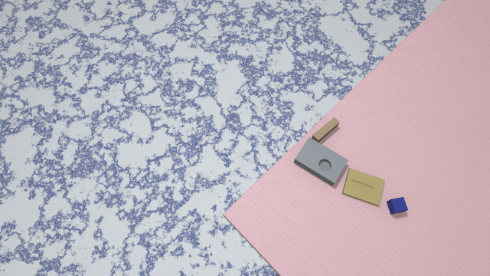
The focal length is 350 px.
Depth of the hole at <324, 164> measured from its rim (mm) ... 13
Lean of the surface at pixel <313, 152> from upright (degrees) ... 90
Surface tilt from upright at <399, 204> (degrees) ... 90
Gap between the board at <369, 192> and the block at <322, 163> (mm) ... 13
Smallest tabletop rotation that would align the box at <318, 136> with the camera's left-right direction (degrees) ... 40
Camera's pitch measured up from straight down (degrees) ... 22
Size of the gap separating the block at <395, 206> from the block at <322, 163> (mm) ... 125
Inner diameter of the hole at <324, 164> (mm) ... 30
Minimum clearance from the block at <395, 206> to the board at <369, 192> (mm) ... 17
